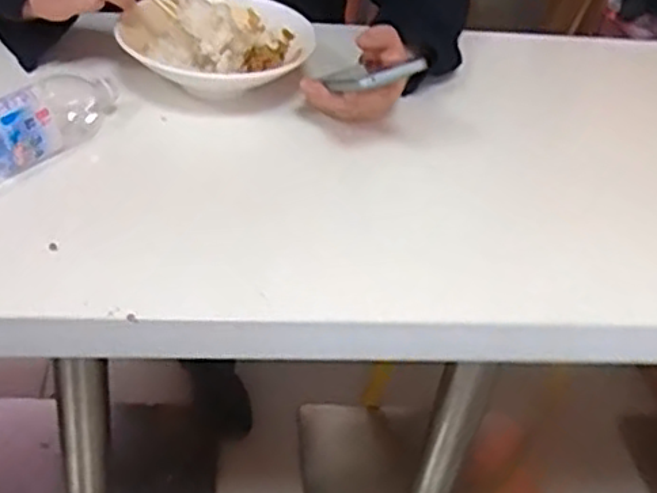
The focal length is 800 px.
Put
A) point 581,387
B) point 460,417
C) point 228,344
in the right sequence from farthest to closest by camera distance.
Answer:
1. point 581,387
2. point 460,417
3. point 228,344

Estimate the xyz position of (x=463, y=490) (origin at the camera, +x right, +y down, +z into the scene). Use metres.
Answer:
(0.270, 0.492, 1.697)

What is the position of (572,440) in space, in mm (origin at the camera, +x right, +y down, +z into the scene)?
(472, 375, 1642)

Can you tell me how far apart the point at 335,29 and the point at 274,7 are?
123 millimetres

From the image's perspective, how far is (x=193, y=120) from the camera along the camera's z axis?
0.90 metres

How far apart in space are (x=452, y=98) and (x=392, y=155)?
162 mm

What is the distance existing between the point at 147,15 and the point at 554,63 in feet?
1.88

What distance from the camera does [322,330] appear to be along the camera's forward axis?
694 millimetres

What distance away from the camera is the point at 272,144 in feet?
2.93

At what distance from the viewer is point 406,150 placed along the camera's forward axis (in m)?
0.92

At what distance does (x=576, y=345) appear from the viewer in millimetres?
720

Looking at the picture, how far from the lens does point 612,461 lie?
161.9 cm

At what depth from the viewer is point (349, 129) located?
91.8 cm

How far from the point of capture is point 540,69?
1113mm

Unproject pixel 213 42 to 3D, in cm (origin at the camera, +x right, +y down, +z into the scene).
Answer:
(-12.8, -22.8, 87.8)

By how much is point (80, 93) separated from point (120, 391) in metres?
0.73

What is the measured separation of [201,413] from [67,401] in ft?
1.30

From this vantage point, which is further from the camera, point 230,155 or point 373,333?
point 230,155

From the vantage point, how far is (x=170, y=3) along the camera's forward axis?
967 millimetres

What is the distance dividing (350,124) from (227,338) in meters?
0.34

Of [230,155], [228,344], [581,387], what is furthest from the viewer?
[581,387]

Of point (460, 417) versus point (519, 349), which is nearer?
point (519, 349)

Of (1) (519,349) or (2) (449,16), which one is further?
(2) (449,16)
